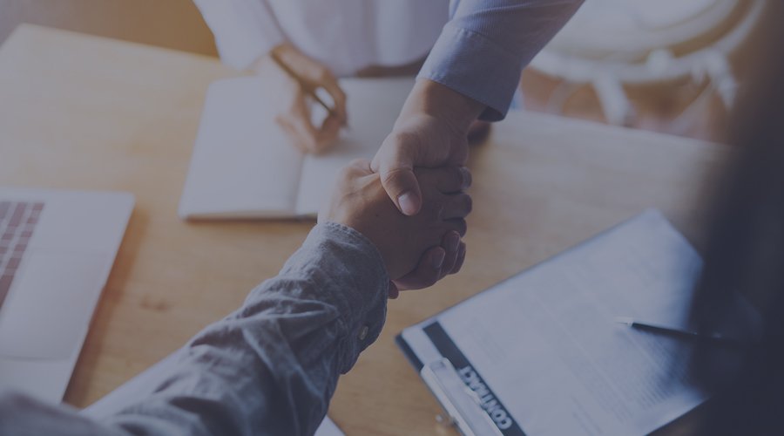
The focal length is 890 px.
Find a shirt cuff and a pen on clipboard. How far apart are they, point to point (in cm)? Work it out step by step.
Shirt cuff: pixel (347, 282), depth ~ 73.0 cm
Pen on clipboard: pixel (683, 334), depth ~ 82.9 cm
Difference across the image ~ 31.2 cm
Depth difference = 82.9 - 73.0 = 9.9 cm
Straight-line distance = sqrt(difference across the image**2 + depth difference**2) = sqrt(31.2**2 + 9.9**2) = 32.7 cm
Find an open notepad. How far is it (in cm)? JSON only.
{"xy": [269, 155], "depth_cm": 98.3}
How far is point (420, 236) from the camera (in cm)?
85.5
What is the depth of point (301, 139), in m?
0.987
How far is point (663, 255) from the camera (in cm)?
89.3
